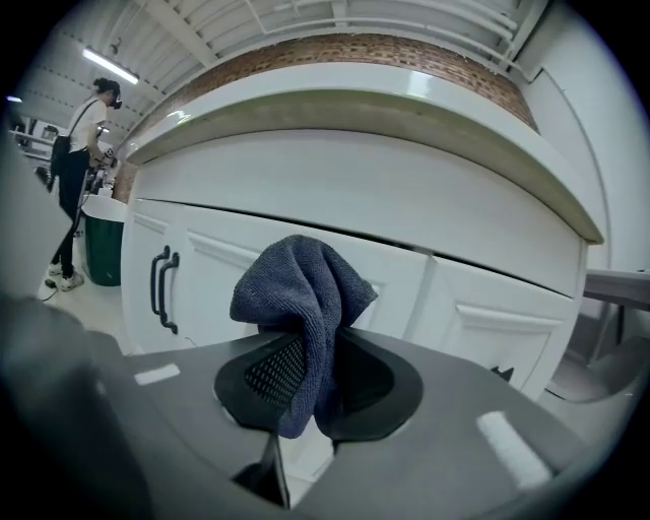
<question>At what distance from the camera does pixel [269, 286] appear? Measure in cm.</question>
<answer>Roughly 9.4 cm from the viewpoint.</answer>
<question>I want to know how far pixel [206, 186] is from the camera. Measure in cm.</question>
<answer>Roughly 13.9 cm from the viewpoint.</answer>
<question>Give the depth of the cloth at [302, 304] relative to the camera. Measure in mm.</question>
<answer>The camera is 92 mm from the cloth at [302, 304].</answer>
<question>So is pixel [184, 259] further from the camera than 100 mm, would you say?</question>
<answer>yes</answer>
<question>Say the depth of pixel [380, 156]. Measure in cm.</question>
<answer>It's roughly 10.6 cm from the lens.</answer>
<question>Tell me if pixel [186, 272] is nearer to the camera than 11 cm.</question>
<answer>no</answer>
